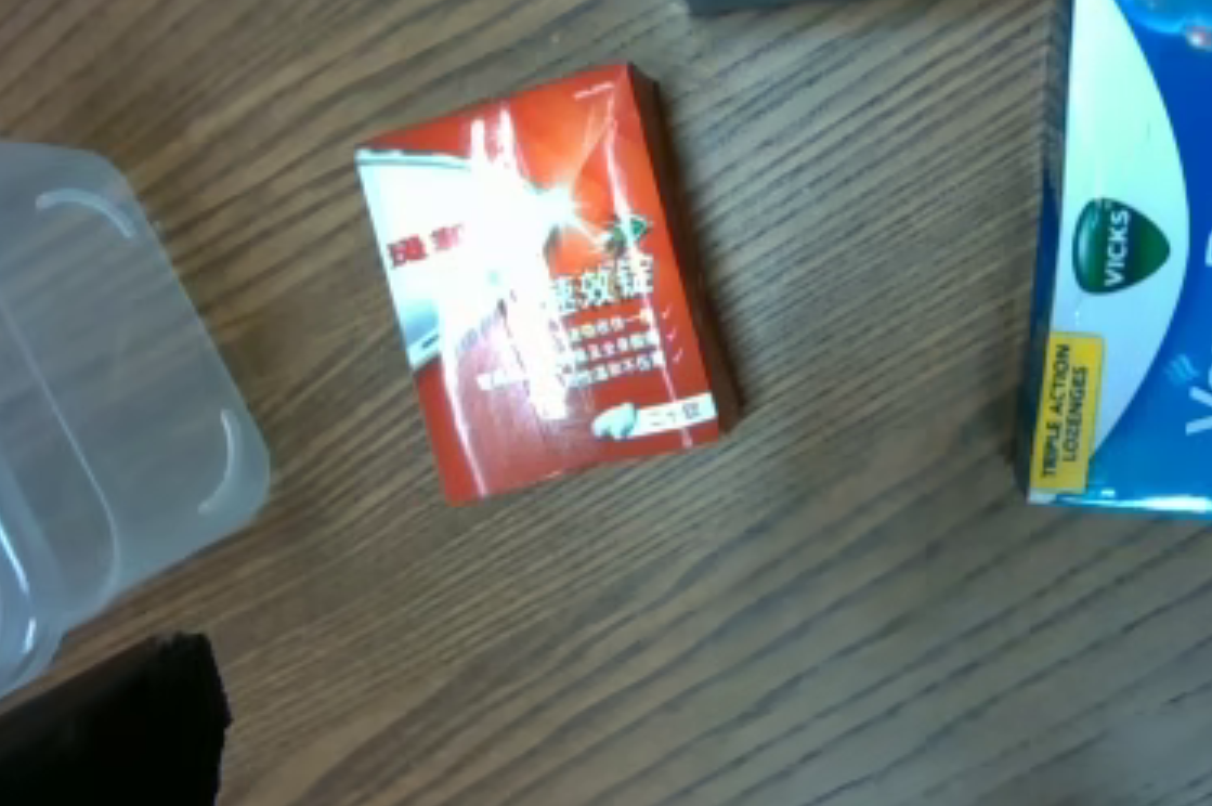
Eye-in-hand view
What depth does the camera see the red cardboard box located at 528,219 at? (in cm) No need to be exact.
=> ~24 centimetres
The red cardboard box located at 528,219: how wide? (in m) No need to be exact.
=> ~0.07 metres
